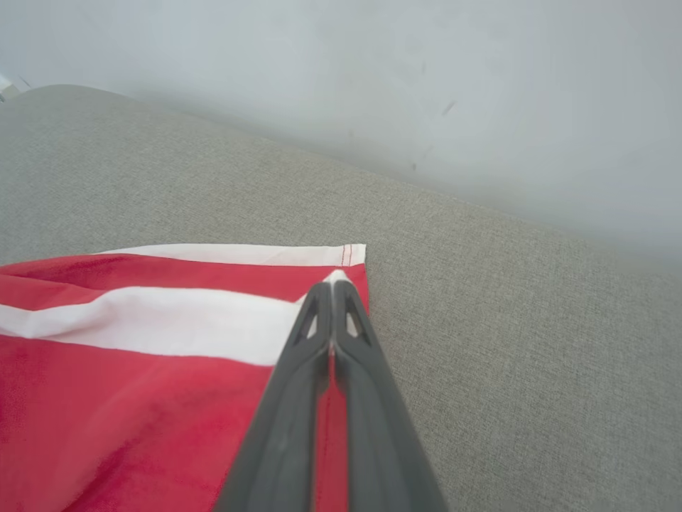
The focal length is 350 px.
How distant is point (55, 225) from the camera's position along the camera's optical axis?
0.301 meters

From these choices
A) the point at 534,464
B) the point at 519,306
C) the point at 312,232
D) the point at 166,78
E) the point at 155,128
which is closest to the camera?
the point at 534,464

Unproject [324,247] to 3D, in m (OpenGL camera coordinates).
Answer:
(-0.013, 0.007, -0.268)

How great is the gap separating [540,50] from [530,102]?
1.79 inches

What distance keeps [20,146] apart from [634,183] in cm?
66.3

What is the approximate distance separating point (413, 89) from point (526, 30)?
11.8 centimetres

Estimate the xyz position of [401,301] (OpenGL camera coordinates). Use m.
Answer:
(0.041, -0.031, -0.235)

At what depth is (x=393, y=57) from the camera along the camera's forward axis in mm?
374

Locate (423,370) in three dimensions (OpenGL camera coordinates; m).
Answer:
(0.049, -0.069, -0.203)

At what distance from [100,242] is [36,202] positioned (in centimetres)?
10.8

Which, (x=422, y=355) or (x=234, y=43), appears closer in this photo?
(x=422, y=355)

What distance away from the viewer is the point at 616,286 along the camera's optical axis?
238mm

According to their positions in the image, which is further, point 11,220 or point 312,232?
point 11,220

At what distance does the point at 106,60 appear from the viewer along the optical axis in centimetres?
60.4

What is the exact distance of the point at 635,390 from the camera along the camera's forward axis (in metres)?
0.190

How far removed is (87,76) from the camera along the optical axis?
664 mm

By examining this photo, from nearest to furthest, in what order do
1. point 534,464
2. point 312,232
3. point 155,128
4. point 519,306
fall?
point 534,464
point 519,306
point 312,232
point 155,128

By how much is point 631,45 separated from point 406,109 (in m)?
0.205

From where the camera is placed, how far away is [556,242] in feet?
0.877

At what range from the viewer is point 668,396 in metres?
0.187

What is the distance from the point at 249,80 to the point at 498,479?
520 mm

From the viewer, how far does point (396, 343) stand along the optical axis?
0.706 ft

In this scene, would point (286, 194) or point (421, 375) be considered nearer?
point (421, 375)
